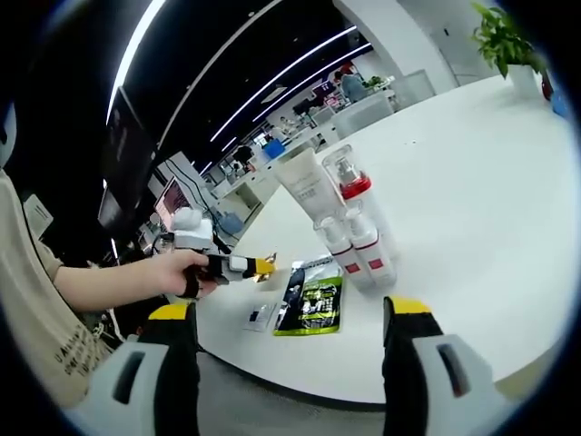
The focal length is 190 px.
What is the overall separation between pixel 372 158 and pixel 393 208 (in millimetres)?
305

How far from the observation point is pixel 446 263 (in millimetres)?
168

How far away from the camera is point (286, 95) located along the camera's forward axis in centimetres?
465.3

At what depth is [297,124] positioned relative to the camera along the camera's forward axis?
448.5cm

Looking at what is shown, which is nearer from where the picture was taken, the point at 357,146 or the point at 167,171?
the point at 357,146

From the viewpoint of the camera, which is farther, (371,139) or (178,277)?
(371,139)

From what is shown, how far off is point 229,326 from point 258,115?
5599mm

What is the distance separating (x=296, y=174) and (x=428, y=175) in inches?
11.48

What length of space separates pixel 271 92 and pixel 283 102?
1.531 feet

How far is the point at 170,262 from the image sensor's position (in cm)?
22.7

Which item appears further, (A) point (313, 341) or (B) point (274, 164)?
(B) point (274, 164)

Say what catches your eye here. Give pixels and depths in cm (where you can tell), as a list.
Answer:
- small clear packet [258, 315]
- potted plant [501, 41]
- green-and-black sachet [313, 300]: 27.2 cm
- red-collared pump bottle [349, 182]: 20.3 cm
- white tube [307, 186]: 22.5 cm

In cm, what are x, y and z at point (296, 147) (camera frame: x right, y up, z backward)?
(12.4, 110.7, -287.6)

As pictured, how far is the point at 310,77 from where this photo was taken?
14.086 ft

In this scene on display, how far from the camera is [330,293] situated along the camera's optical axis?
26.1cm

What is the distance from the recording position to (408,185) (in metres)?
0.33

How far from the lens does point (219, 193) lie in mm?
3680

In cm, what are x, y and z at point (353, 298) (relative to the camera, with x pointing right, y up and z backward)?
(8.8, -10.9, -23.2)
